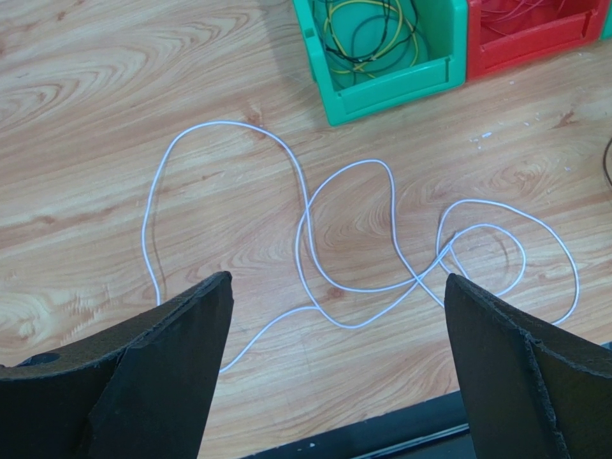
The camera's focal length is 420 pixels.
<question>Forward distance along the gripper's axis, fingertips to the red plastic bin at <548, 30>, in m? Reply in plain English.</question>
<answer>0.262 metres.</answer>
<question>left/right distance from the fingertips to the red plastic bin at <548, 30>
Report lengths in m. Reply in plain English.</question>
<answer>Should be 0.168 metres right.</answer>
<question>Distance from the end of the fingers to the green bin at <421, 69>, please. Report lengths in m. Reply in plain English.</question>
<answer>Close to 0.246 metres.</answer>
